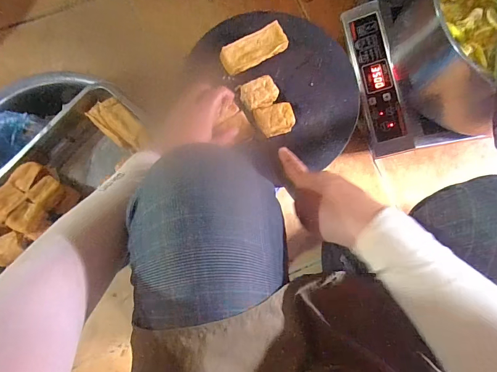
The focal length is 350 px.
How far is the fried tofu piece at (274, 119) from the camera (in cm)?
51.7
